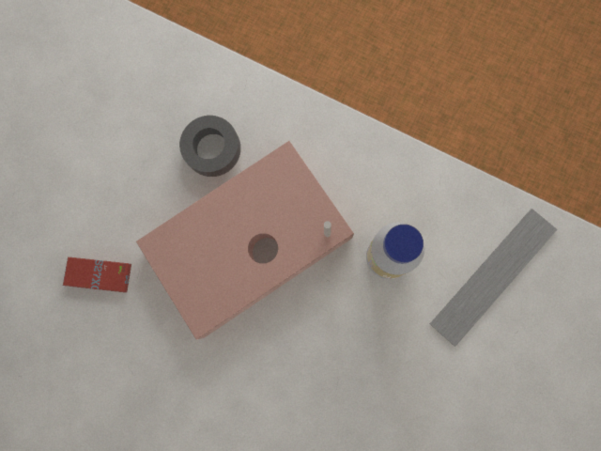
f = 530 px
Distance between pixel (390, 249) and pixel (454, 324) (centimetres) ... 14
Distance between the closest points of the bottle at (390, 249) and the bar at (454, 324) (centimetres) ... 5
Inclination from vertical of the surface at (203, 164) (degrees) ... 90
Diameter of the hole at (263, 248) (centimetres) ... 3
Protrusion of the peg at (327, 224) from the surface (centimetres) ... 5
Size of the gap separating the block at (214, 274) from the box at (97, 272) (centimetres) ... 2
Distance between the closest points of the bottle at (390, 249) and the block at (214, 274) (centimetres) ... 2
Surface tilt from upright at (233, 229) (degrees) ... 90
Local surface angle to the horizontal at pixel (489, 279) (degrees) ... 0
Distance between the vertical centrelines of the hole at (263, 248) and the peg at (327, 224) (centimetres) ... 6
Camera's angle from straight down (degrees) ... 10
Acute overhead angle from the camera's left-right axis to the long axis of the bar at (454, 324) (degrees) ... 47
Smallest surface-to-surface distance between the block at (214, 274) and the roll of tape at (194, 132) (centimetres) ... 2
